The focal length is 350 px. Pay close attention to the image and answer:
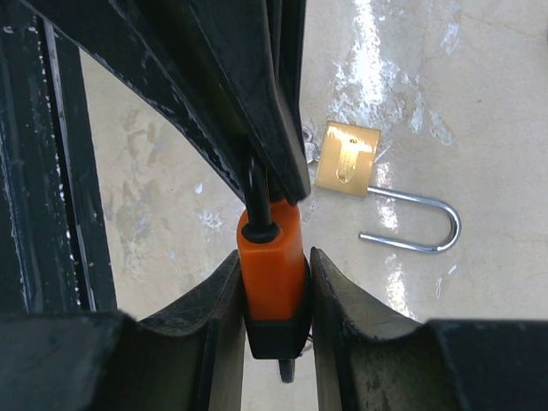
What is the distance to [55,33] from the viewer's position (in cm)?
36.3

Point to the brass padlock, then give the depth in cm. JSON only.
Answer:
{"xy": [347, 158], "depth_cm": 28.9}

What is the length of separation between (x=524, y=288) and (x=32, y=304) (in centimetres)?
47.6

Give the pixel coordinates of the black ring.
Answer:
(258, 230)

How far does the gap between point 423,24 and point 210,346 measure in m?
0.32

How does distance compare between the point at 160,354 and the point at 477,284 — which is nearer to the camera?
the point at 160,354

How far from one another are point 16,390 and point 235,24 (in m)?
0.06

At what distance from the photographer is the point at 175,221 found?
0.34m

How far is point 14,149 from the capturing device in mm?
372

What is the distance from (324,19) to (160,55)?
276 millimetres

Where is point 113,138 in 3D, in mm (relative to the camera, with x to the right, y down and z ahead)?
(-161, -66, 352)

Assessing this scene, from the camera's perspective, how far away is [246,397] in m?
0.33

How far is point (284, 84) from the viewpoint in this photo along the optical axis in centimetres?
9.9

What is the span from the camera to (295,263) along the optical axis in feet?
0.35

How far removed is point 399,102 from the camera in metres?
0.29

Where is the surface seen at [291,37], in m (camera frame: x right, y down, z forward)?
(0.005, -0.047, 0.098)

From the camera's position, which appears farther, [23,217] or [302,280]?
[23,217]

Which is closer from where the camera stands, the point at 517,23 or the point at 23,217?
the point at 517,23

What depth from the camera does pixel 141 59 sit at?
0.239 feet
